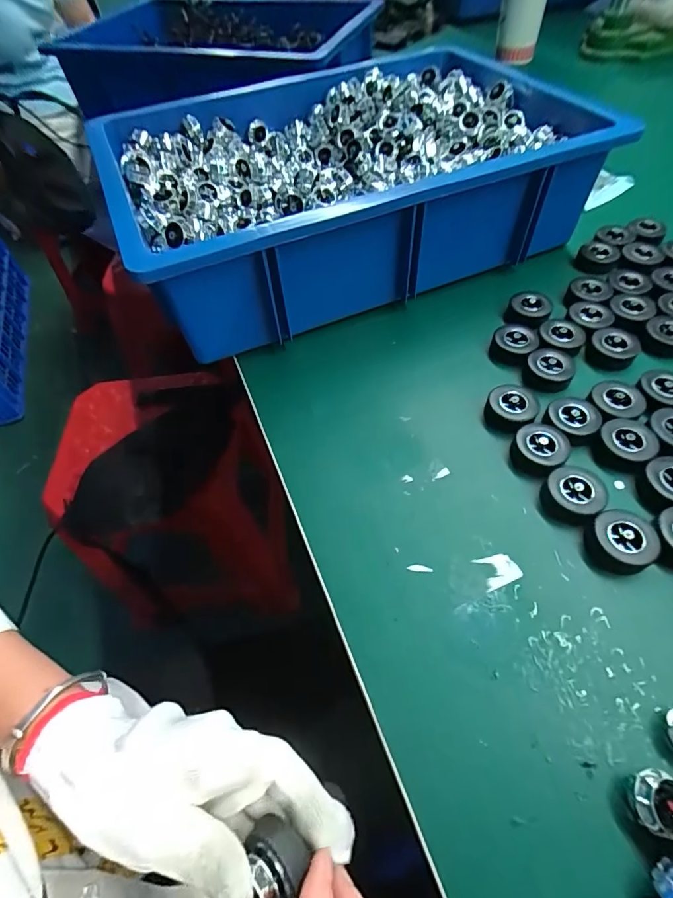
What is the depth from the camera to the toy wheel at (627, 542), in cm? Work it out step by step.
Edges: (584, 542), (660, 542)
Actual span across the line of sight ≈ 4.9 cm
Span in the image = 660 - 584 = 76 px
Focal length ≈ 440 px
Depth = focal length · actual span / span in the image = 440 · 4.9 / 76 = 28.4 cm
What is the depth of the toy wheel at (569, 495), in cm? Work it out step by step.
Edges: (539, 496), (607, 496)
Actual span across the line of sight ≈ 4.7 cm
Span in the image = 607 - 539 = 68 px
Depth = focal length · actual span / span in the image = 440 · 4.7 / 68 = 30.4 cm
